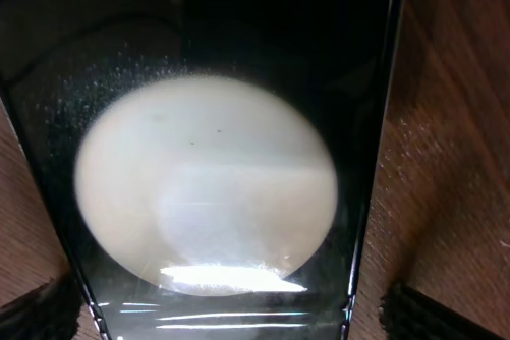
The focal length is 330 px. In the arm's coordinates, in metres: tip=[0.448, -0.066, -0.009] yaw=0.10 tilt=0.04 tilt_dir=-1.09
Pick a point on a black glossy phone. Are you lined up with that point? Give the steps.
Black glossy phone: pixel (72, 51)
Spot straight below the gripper: (234, 299)
Offset right in the image ~ -0.032 m
Offset up in the image ~ 0.066 m
Image right, in the arm's axes = (cos(yaw), sin(yaw)) = (cos(0.10), sin(0.10)) = (0.995, 0.100)
Image up, in the arm's axes = (-sin(yaw), cos(yaw)) = (-0.100, 0.995)
Move = offset right * image right + offset up * image up = -0.032 * (0.995, 0.100) + 0.066 * (-0.100, 0.995) = (-0.038, 0.062) m
Goal = tip + move = (0.448, -0.066) + (-0.038, 0.062) = (0.410, -0.004) m
Distance to move = sqrt((-0.038)**2 + 0.062**2) = 0.073 m
Lined up (within 0.02 m)? 0.073 >= 0.02, so no
